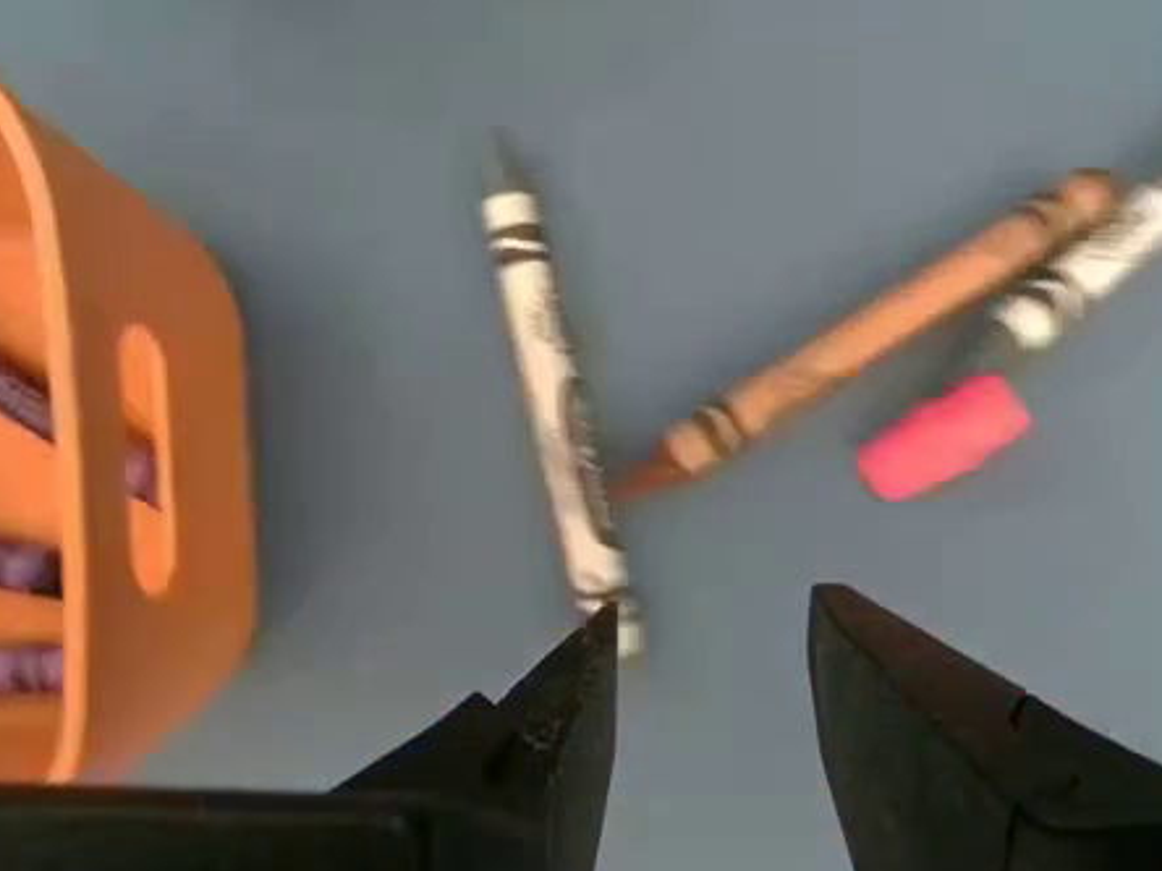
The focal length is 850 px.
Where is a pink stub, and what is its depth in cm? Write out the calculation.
Location: (940, 438)
Endpoints: (859, 479), (1018, 399)
Apparent size = √((1018 - 859)² + (479 - 399)²) = 178 px
Actual size ≈ 2.7 cm
Distance = focal length × actual size / apparent size = 850 × 2.7 / 178 = 12.9 cm
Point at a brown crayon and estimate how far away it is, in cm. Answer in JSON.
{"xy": [870, 330], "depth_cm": 13.4}
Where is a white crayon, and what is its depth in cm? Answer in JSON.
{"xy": [550, 393], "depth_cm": 14.1}
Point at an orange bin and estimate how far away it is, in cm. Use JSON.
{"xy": [19, 472], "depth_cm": 15.1}
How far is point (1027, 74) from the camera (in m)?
0.137
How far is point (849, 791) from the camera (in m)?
0.089
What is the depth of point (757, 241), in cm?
14.2
